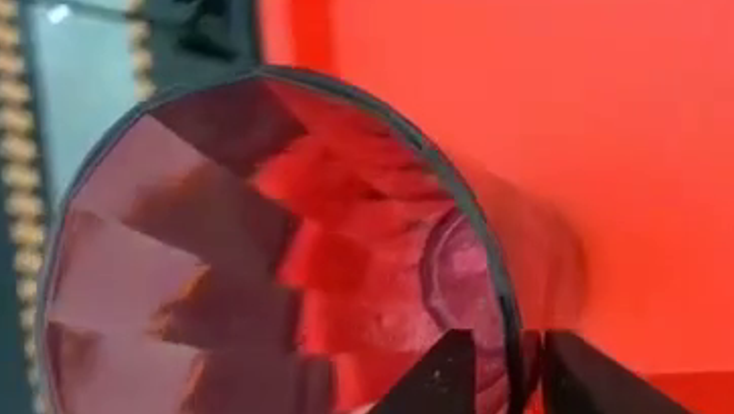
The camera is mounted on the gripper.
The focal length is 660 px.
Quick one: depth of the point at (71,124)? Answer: 0.335 meters.
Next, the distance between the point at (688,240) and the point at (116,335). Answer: 0.172 meters.
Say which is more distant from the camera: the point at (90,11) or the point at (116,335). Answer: The point at (90,11).
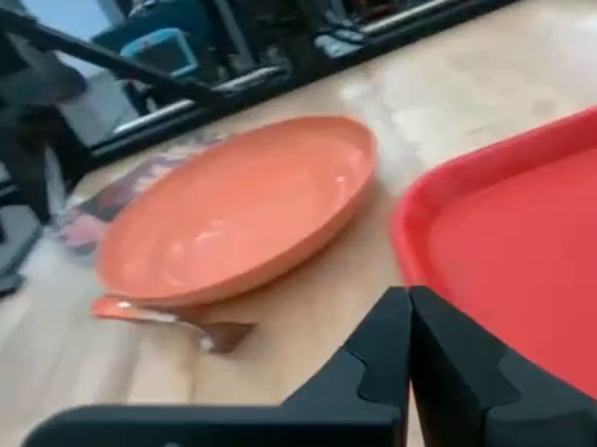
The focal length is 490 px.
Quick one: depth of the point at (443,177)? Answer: 0.332 meters.
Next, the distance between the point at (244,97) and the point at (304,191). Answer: 0.311 meters.
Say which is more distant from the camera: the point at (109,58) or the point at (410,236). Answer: The point at (109,58).
